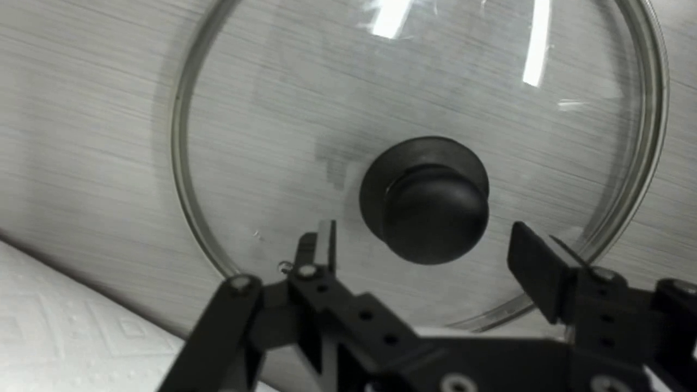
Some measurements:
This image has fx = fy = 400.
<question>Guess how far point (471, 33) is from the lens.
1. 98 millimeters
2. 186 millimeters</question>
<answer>2. 186 millimeters</answer>
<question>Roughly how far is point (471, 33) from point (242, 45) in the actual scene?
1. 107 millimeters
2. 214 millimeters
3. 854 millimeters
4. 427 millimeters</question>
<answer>1. 107 millimeters</answer>
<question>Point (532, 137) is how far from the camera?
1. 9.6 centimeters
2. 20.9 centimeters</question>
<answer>2. 20.9 centimeters</answer>
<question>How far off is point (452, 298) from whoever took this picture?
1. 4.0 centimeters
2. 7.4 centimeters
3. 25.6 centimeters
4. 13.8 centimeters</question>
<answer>3. 25.6 centimeters</answer>
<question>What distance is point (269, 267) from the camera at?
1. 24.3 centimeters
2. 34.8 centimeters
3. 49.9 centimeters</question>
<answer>1. 24.3 centimeters</answer>
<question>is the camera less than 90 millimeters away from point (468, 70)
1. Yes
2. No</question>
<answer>2. No</answer>
